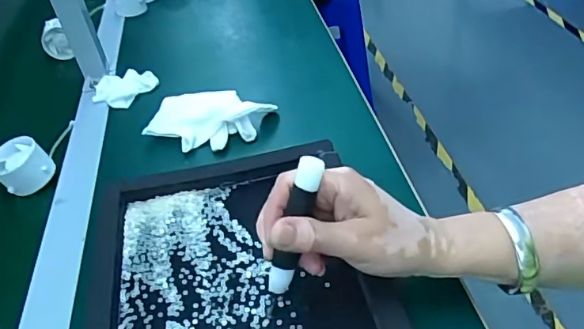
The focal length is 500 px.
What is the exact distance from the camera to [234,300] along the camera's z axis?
1.218 ft

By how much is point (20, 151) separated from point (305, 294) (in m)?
0.342

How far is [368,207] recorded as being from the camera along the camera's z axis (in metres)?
0.317

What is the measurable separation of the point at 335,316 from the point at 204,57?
0.461 metres

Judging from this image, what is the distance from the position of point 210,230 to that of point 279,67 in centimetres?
29.8

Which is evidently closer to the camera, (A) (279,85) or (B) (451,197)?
(A) (279,85)

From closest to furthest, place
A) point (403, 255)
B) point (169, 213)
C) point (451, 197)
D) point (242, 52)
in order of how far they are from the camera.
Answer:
point (403, 255), point (169, 213), point (242, 52), point (451, 197)

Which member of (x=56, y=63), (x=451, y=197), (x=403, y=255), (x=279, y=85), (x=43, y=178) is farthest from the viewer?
(x=451, y=197)

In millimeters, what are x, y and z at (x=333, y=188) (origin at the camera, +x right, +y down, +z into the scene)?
(27, 15, 322)

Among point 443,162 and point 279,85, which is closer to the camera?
point 279,85

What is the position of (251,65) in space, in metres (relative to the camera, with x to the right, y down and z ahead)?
(-0.054, -0.132, 0.665)

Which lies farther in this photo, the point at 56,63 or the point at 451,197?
the point at 451,197

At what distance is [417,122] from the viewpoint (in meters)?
1.758

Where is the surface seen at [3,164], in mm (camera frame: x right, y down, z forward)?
(-294, 0, 512)

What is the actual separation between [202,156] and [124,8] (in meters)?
0.430

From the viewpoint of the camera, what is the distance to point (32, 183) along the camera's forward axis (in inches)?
20.05

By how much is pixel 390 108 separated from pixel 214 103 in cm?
131.1

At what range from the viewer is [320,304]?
361mm

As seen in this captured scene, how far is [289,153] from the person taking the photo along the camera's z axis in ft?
1.542

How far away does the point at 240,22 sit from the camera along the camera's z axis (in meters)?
0.760

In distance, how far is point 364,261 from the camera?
12.34 inches

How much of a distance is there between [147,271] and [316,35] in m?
0.430

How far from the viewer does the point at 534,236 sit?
331 mm
